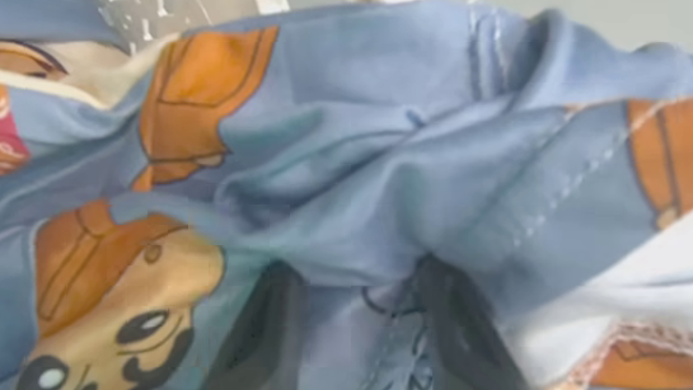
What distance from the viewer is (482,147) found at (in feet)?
0.307

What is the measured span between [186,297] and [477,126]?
0.176 ft

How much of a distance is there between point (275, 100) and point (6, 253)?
0.210ft

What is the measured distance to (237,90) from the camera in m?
0.105

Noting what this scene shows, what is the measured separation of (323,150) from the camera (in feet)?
0.327

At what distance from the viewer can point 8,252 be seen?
0.402 ft

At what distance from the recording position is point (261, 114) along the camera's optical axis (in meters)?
0.105

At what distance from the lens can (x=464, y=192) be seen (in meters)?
0.093

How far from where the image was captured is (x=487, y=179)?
0.304ft

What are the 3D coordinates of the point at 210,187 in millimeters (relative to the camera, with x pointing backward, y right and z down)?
(-110, -24, -1)

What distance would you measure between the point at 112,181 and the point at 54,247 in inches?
0.63

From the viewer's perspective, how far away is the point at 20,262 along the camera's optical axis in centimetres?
12.1

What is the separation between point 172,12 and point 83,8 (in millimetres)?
22

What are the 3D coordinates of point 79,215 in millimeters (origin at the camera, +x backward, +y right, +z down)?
(-115, -50, 4)

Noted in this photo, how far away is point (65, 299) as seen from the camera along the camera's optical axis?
11.0 cm

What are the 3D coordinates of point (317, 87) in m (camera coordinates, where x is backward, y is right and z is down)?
(-0.104, -0.005, -0.018)
